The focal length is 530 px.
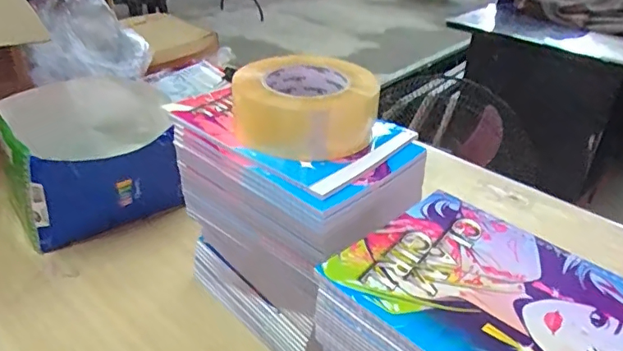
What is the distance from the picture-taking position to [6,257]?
0.708 meters

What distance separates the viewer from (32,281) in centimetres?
66.5

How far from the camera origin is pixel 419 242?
377 millimetres

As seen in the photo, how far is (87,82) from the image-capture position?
813 mm

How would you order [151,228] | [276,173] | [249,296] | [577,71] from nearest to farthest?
[276,173], [249,296], [151,228], [577,71]

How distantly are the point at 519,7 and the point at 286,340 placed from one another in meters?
2.461

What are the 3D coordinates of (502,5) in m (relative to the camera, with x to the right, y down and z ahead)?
(0.957, -0.850, 2.612)

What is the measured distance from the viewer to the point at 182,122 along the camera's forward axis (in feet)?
1.697

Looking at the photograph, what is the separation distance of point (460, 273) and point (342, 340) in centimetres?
9.0

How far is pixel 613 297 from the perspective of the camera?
1.101 feet

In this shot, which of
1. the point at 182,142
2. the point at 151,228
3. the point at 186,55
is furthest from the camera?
the point at 186,55

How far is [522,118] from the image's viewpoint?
220.9cm

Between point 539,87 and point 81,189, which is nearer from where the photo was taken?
point 81,189

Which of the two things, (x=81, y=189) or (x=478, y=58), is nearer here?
(x=81, y=189)

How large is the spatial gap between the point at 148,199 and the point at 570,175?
6.330 feet

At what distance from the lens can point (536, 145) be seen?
2.192 m

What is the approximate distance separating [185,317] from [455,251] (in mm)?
339

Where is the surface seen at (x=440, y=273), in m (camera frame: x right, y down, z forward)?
(0.085, 0.065, 0.349)

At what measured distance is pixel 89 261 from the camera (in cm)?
67.7

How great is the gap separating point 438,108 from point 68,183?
2.340 meters

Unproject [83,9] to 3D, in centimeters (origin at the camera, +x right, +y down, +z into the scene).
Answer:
(-41.3, -30.1, 96.2)

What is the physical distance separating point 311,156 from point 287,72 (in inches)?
3.98

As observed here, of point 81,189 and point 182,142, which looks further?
point 81,189
